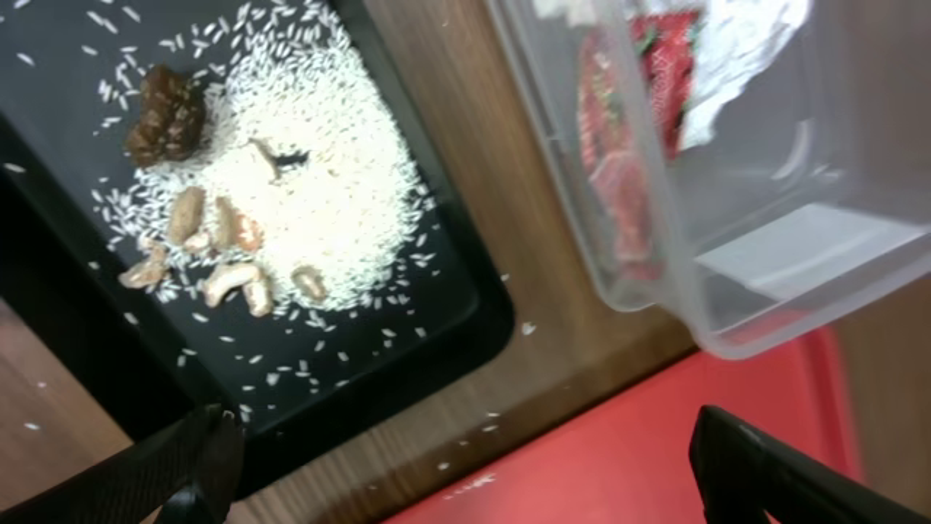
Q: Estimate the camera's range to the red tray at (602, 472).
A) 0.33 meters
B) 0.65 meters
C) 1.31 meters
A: A)
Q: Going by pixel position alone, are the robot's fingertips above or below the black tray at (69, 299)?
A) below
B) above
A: A)
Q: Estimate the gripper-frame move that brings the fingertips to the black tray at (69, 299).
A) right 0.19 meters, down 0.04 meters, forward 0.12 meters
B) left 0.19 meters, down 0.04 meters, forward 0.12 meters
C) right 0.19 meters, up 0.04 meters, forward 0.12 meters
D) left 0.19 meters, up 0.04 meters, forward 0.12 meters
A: B)
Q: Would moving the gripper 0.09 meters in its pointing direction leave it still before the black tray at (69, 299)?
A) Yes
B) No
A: A)
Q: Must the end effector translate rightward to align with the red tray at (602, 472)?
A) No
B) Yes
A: B)
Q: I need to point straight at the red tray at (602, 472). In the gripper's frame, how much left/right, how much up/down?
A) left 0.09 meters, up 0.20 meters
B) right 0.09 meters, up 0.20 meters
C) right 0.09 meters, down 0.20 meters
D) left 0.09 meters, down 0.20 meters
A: C)
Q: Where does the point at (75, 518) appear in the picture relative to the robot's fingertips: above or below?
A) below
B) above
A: A)
